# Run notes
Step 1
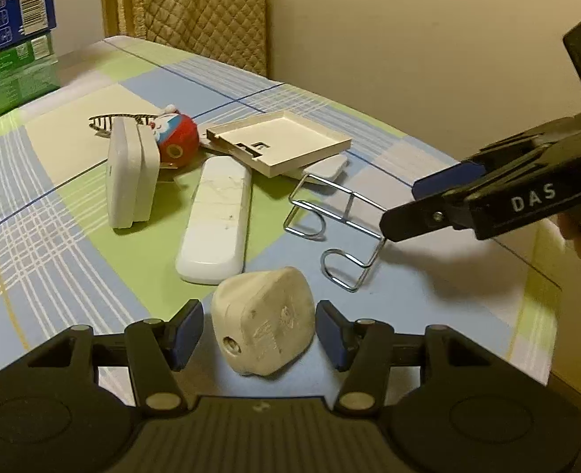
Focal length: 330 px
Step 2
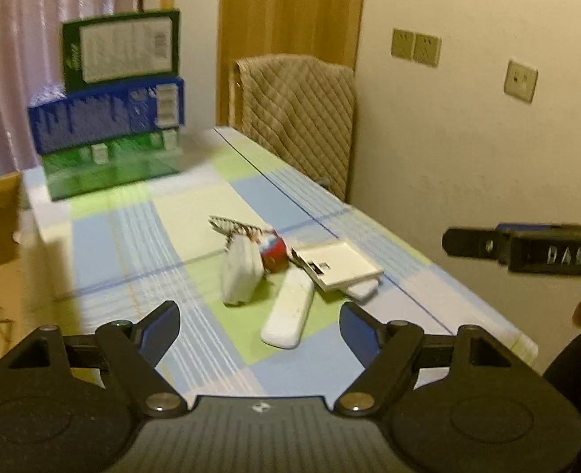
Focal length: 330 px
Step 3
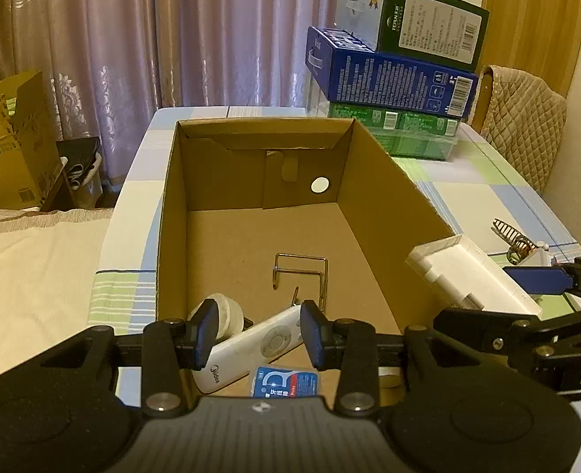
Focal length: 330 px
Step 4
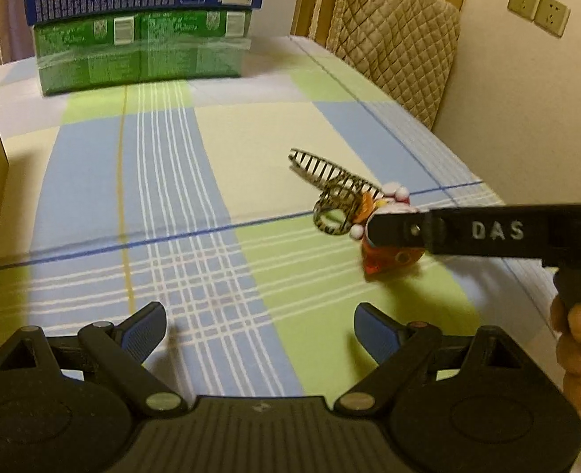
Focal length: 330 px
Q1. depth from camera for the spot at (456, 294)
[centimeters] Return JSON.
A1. {"result_cm": 22.7}

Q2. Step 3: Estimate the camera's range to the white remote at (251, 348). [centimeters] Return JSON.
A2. {"result_cm": 26.1}

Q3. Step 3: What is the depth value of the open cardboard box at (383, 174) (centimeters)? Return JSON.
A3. {"result_cm": 33.1}

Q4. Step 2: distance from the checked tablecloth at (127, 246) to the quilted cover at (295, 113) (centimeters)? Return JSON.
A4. {"result_cm": 62.7}

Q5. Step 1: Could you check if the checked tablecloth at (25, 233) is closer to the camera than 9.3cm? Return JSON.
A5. {"result": false}

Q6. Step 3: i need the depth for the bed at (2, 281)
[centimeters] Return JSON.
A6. {"result_cm": 57.7}

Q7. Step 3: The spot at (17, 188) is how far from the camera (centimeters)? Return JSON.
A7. {"result_cm": 77.0}

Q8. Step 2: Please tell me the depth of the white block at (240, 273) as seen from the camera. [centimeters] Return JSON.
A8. {"result_cm": 34.1}

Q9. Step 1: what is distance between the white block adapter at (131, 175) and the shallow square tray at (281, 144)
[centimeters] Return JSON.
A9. {"result_cm": 12.7}

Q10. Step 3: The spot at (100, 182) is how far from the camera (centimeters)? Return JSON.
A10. {"result_cm": 154.7}

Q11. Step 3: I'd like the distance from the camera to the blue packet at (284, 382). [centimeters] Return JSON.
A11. {"result_cm": 24.2}

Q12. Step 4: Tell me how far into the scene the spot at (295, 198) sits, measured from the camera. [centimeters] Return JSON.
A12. {"result_cm": 26.1}

